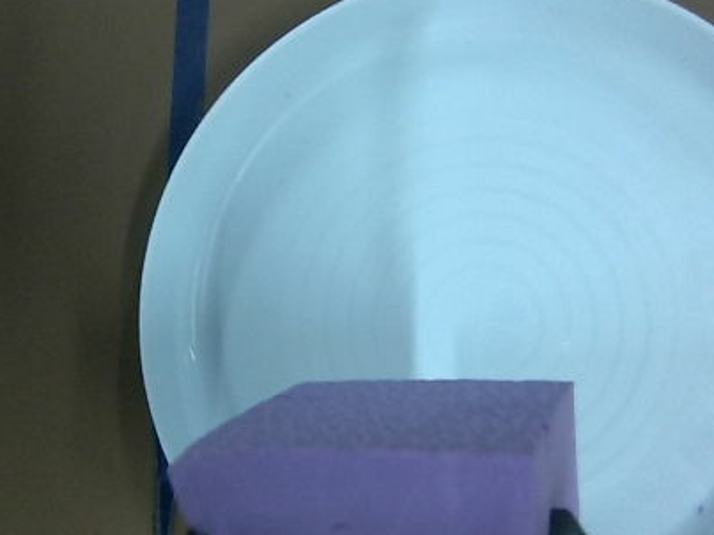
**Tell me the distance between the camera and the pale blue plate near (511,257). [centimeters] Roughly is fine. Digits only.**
23

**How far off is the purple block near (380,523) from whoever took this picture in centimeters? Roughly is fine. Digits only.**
13

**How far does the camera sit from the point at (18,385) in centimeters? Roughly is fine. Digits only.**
25

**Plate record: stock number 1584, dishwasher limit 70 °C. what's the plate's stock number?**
The plate's stock number is 1584.

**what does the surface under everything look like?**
It's a plain brown surface with a dark blue stripe running along it.

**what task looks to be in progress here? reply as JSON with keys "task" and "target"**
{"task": "moving a block over or onto a plate", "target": "plate"}

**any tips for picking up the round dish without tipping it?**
Grip it by the rim and keep it level as you lift.

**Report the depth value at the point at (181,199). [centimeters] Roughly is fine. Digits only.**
23

